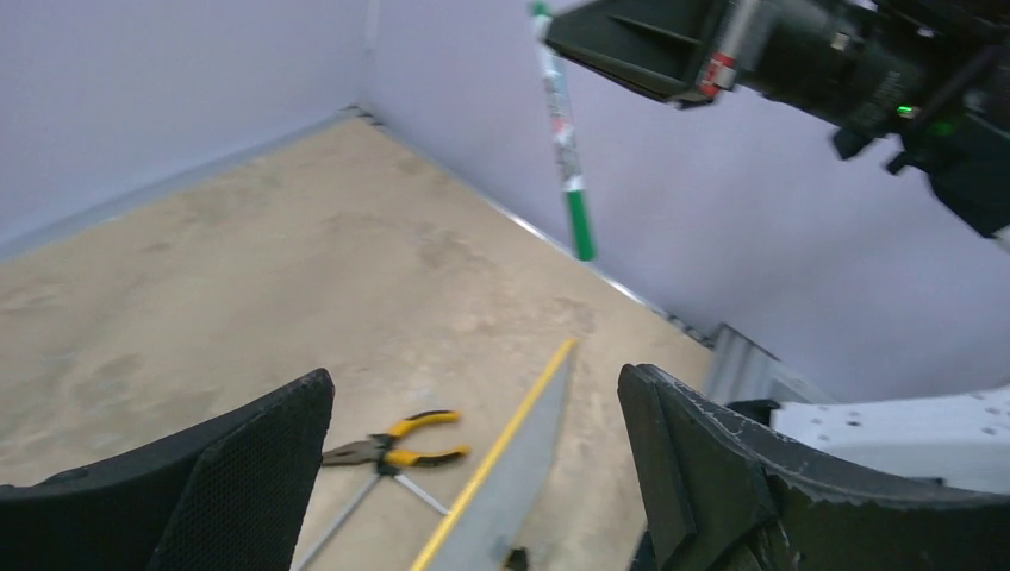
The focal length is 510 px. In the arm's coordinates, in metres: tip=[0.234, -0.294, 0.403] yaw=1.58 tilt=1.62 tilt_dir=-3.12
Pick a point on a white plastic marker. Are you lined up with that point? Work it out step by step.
White plastic marker: at (562, 127)
Going straight down, the gripper lands: below the image
Gap right in the image: about 0.039 m
Gap up in the image: about 0.172 m
Image right, in the arm's axes = (cos(yaw), sin(yaw)) = (cos(1.58), sin(1.58)) = (-0.009, 1.000)
Image up, in the arm's axes = (-sin(yaw), cos(yaw)) = (-1.000, -0.009)
Move = gap right * image right + gap up * image up = 0.039 * (-0.009, 1.000) + 0.172 * (-1.000, -0.009) = (-0.172, 0.037) m
Target = tip + move = (0.234, -0.294) + (-0.172, 0.037) = (0.062, -0.257) m
Length of the move = sqrt((-0.172)^2 + 0.037^2) = 0.176 m
Lined up (within 0.02 m)? 0.176 >= 0.02, so no
